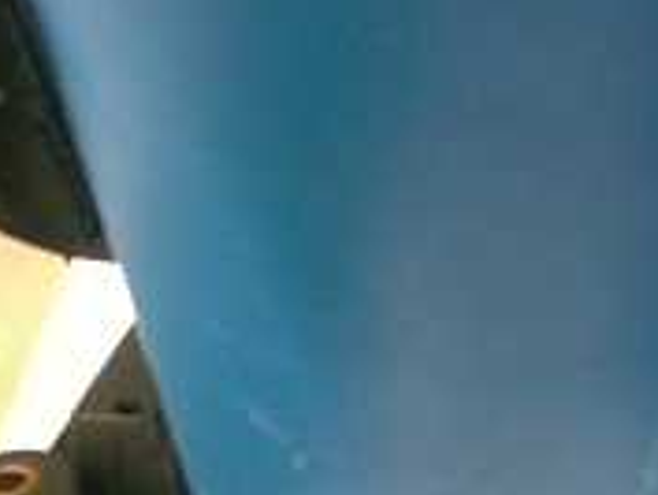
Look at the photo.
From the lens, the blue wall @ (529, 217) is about 40 millimeters away.
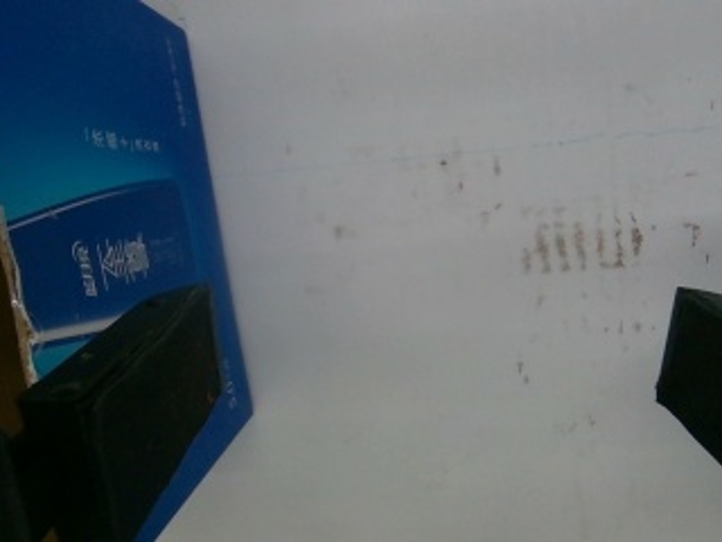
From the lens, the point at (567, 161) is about 282 millimeters away.
